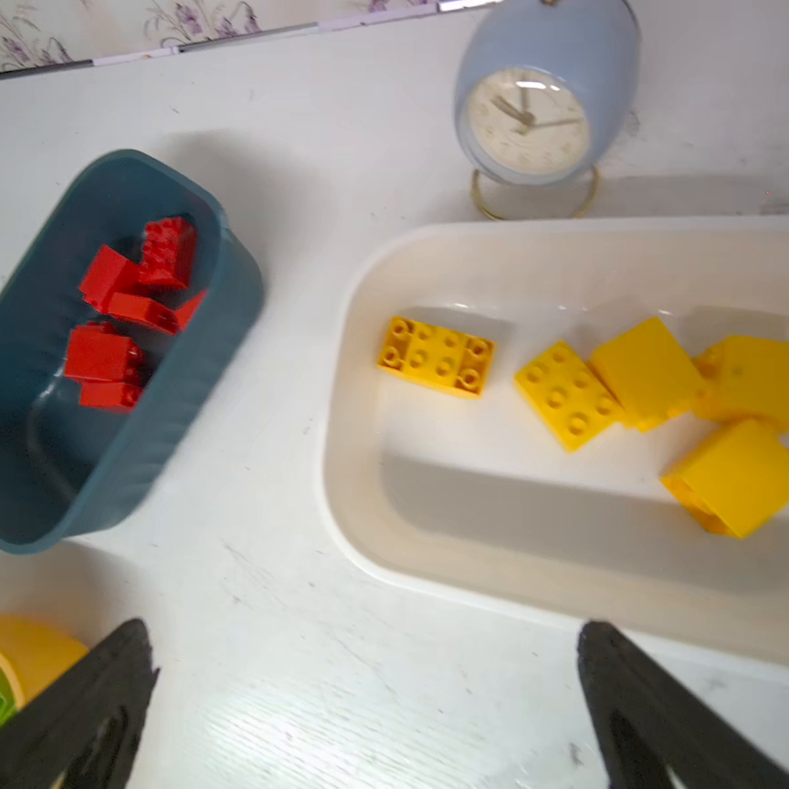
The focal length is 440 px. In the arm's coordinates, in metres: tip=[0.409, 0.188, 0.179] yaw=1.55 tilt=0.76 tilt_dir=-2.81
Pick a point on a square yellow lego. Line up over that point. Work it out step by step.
Square yellow lego: at (740, 478)
Going straight down, the gripper lands at: (431, 572)
Gap right in the image ≈ 0.131 m
Gap up in the image ≈ 0.037 m
Image right, in the arm's axes = (cos(yaw), sin(yaw)) = (cos(1.55), sin(1.55)) = (0.021, 1.000)
Image up, in the arm's axes = (-sin(yaw), cos(yaw)) = (-1.000, 0.021)
Move = gap right × image right + gap up × image up = 0.131 × (0.021, 1.000) + 0.037 × (-1.000, 0.021) = (-0.034, 0.132) m
Target = tip + move = (0.409, 0.188) + (-0.034, 0.132) = (0.375, 0.320) m
Length of the move = √((-0.034)² + 0.132²) = 0.136 m
Lined up before moving (within 0.02 m)? 0.136 ≥ 0.02, so no
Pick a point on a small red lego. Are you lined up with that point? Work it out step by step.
Small red lego: at (104, 357)
Going straight down, the gripper lands at: (431, 572)
Gap right in the image ≈ -0.235 m
Gap up in the image ≈ 0.126 m
Image right, in the arm's axes = (cos(yaw), sin(yaw)) = (cos(1.55), sin(1.55)) = (0.021, 1.000)
Image up, in the arm's axes = (-sin(yaw), cos(yaw)) = (-1.000, 0.021)
Move = gap right × image right + gap up × image up = -0.235 × (0.021, 1.000) + 0.126 × (-1.000, 0.021) = (-0.131, -0.232) m
Target = tip + move = (0.409, 0.188) + (-0.131, -0.232) = (0.278, -0.044) m
Length of the move = √((-0.131)² + (-0.232)²) = 0.266 m
Lined up (within 0.02 m)? 0.266 ≥ 0.02, so no
